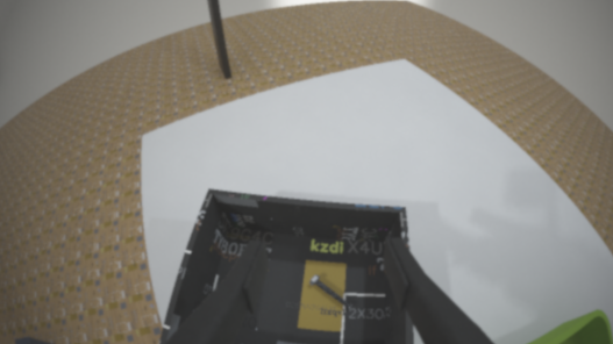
From the fingertips, how would one move along the gripper's axes to arrive at the bolt located at 329,291, in metres? Answer in a sentence. Answer: To bring the fingertips to the bolt located at 329,291, the gripper must move 0.005 meters to the right, 0.093 meters down and 0.080 meters forward.
lateral offset of the bin located at 287,296 from the gripper fingers, in metres? Answer in a sentence. Answer: For the fingers to line up with the bin located at 287,296, the hand should shift 0.032 meters to the left.
Point 468,113 and point 304,112, which one is more close to the robot fingers? Answer in a sentence. Answer: The jaws are nearer to one of point 468,113 and point 304,112, namely point 304,112.
vertical offset, wrist-cam image, gripper line to the bin located at 287,296
Give it in metres. Answer in a sentence. Answer: The vertical component of the bin located at 287,296's offset from the gripper axis, in the wrist image, is 0.101 meters down.
Looking at this frame, how far are the fingertips from point 528,222, in metres? Answer in a sentence. Answer: Point 528,222 sits 0.307 meters from the gripper's fingertips.
tcp to the bin located at 287,296 along the approach axis, how far
Give it in metres. Answer in a sentence. Answer: Measured along the approach axis, the fingertips are short of the bin located at 287,296 by 0.080 meters.
